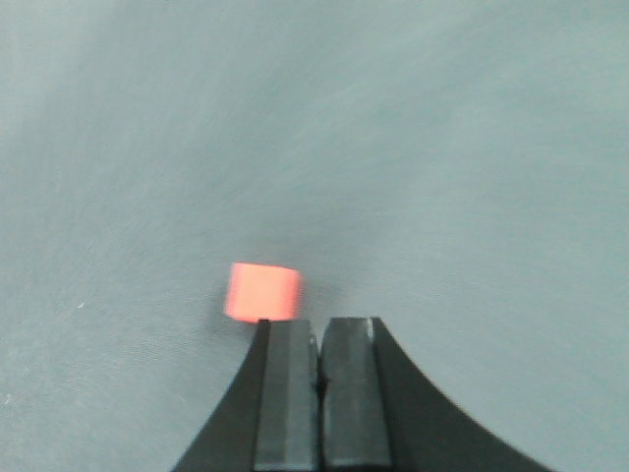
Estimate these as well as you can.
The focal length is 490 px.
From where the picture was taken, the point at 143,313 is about 34.8 cm away.
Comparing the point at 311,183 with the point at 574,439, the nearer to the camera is the point at 574,439.
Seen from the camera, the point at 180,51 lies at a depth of 42.5 cm.
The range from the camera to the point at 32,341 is 34.4 cm.
